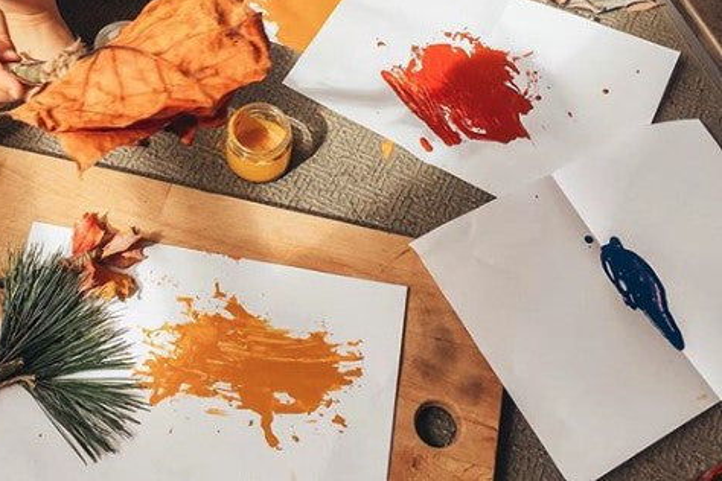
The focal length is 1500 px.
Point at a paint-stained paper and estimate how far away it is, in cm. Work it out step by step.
Pixel: (477, 73)
Opposite edges: (309, 46), (657, 104)
Size in pixels = sqrt((657 - 309)^2 + (104 - 46)^2) = 353 px
True size ≈ 25.0 cm
Depth = focal length * true size / size in pixels = 1500 * 25.0 / 353 = 106.2 cm
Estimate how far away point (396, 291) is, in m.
0.964
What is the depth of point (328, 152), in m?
1.039
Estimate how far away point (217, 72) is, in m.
0.863
